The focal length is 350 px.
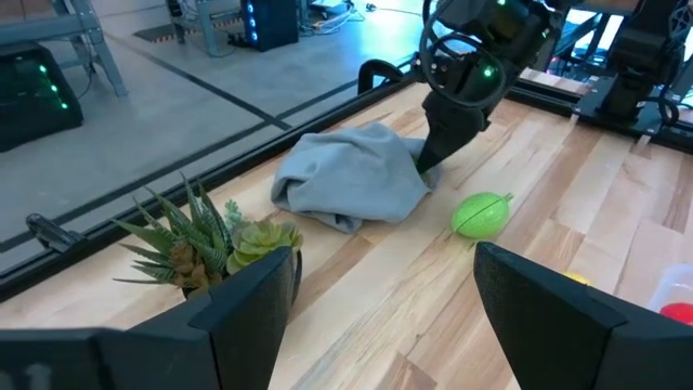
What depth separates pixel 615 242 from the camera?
0.409 metres

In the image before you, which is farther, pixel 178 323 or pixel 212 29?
pixel 212 29

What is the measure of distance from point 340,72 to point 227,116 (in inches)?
43.27

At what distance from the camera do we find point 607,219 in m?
0.438

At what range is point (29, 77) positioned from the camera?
82.01 inches

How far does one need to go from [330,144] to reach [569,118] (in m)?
0.468

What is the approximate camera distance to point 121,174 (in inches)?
75.80

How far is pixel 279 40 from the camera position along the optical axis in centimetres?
346.2

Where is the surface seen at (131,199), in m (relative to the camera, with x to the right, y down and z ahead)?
(-1.105, 0.006, 1.760)

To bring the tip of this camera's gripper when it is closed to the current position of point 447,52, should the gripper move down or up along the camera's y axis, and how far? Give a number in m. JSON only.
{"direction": "up", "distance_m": 0.182}

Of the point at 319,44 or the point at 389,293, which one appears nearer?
the point at 389,293

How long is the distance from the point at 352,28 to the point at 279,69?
1.378 metres

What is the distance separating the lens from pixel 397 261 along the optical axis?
38.6 centimetres

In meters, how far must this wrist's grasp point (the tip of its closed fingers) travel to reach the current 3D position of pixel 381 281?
0.265

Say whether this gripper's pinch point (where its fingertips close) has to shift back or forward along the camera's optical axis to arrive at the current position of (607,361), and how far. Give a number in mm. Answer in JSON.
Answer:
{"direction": "back", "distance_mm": 53}

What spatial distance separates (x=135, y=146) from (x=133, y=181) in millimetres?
380

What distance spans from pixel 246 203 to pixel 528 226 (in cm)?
35.6

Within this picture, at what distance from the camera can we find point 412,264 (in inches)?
15.03

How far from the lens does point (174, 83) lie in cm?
284.1

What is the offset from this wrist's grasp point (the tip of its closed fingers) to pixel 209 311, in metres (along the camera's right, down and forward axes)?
(-0.036, 0.002, -0.044)

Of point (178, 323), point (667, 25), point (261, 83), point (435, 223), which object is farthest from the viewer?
point (261, 83)

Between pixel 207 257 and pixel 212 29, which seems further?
pixel 212 29

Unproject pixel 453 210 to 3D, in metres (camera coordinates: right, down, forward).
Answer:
(0.131, 0.015, 0.448)

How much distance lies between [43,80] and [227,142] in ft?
3.896

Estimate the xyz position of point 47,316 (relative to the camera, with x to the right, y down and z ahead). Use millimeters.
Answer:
(-290, 113, 332)

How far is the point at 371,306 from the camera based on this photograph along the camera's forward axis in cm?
34.3

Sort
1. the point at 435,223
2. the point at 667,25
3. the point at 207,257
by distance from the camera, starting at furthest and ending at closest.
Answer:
the point at 667,25
the point at 435,223
the point at 207,257
